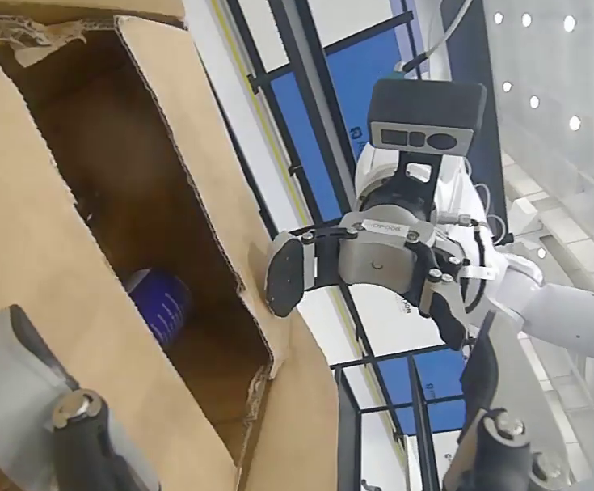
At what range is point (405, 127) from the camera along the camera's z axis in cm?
25.0

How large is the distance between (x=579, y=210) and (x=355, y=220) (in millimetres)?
6949

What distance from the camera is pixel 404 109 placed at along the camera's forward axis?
0.816 feet

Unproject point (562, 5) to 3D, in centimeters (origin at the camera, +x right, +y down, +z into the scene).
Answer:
(349.2, -316.1, 525.9)

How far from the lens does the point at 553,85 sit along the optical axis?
6.179 meters

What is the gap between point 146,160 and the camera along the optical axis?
0.319 m

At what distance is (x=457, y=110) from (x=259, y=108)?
2957 millimetres

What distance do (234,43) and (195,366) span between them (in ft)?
9.827

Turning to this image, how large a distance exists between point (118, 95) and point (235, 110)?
99.72 inches

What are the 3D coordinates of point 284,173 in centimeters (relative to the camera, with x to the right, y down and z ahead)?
(-10.4, -57.0, 321.1)

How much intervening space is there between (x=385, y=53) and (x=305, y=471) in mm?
2976

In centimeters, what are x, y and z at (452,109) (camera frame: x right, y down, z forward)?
(9.2, -8.0, 24.0)

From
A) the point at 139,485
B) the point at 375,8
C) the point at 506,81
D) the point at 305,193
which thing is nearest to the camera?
the point at 139,485

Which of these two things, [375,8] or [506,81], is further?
[506,81]

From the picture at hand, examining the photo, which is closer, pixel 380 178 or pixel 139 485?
pixel 139 485

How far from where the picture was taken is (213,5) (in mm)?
2675

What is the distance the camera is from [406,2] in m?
2.629

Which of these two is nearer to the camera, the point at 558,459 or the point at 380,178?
the point at 558,459

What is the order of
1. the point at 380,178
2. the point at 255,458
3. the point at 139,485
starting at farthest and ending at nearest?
the point at 380,178
the point at 255,458
the point at 139,485

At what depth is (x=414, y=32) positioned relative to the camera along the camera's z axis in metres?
2.699

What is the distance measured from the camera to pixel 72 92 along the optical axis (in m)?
0.297

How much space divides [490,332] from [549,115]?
778.7 centimetres

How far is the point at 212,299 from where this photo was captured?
14.49 inches
